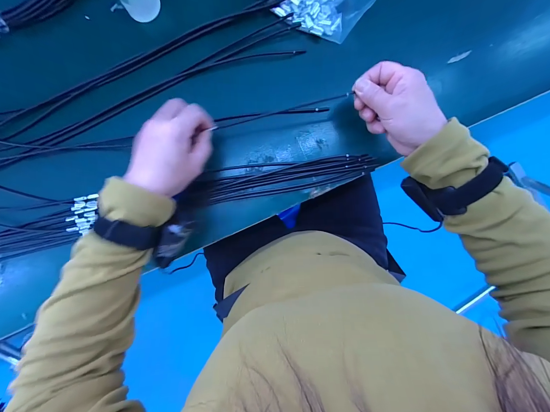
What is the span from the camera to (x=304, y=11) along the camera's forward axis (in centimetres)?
32.6

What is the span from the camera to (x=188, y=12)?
0.365 m

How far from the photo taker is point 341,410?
136 mm

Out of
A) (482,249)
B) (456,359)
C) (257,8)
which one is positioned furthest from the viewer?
(257,8)

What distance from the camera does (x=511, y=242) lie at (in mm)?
238

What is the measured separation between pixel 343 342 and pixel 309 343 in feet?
0.072

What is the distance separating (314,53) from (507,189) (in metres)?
0.293

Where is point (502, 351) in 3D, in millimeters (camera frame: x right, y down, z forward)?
(139, 88, 146)

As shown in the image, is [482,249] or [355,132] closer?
[482,249]

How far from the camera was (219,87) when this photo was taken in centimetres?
37.2

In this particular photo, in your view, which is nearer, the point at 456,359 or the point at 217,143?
the point at 456,359

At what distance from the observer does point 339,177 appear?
352mm

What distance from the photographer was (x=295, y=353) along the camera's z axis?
159 millimetres

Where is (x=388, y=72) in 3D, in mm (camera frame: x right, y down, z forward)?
(129, -152, 272)

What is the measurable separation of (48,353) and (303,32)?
1.542 ft

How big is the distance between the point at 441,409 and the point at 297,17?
423 millimetres

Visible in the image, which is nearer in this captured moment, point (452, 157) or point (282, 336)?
point (282, 336)

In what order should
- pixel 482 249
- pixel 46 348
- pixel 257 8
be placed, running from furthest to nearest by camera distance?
pixel 257 8 > pixel 482 249 > pixel 46 348

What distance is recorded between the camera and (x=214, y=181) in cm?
35.3

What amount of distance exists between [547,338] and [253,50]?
46.1 cm

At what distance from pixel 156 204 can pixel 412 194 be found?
1.063ft

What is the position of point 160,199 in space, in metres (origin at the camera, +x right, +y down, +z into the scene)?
(-0.124, -0.007, 0.261)

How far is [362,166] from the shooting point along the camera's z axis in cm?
34.8
